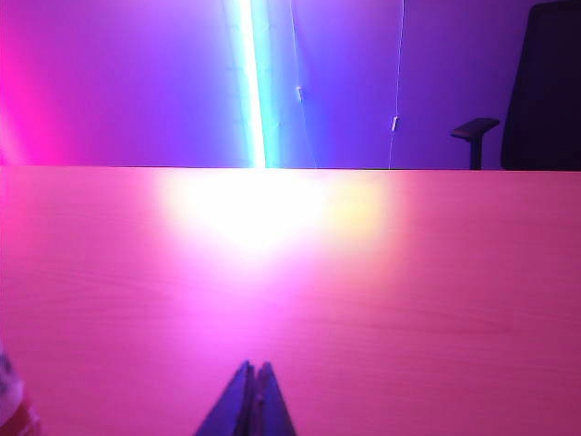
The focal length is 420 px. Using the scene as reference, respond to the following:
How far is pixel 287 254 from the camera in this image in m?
0.469

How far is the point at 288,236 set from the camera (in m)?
0.506

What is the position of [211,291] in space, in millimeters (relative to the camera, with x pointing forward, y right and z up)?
(416, -77, -73)

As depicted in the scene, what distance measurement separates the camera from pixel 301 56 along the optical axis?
174.7cm

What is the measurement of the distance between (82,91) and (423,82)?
1.573 m

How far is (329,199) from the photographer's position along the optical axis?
1.949 ft

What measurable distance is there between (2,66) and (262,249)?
2.264m

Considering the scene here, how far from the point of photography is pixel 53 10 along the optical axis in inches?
74.62

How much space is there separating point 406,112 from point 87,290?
1.558 meters

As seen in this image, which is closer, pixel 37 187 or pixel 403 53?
pixel 37 187

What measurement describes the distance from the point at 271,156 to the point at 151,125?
600mm

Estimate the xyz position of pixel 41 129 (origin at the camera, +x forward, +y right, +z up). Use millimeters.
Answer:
(2212, -1295, 458)

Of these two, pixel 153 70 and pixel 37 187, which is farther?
pixel 153 70

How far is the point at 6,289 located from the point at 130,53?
1715mm

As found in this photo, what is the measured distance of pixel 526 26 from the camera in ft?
4.940

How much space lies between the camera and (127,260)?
480 millimetres

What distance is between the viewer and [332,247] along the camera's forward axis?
476 mm

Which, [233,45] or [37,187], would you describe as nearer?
[37,187]

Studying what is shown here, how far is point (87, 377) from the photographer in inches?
12.85

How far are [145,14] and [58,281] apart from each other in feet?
5.545

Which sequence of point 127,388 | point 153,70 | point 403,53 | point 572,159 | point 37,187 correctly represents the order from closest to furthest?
point 127,388
point 37,187
point 572,159
point 403,53
point 153,70

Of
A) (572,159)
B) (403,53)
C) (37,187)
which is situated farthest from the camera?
(403,53)

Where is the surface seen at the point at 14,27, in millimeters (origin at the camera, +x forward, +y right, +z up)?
(1975, -1292, 893)
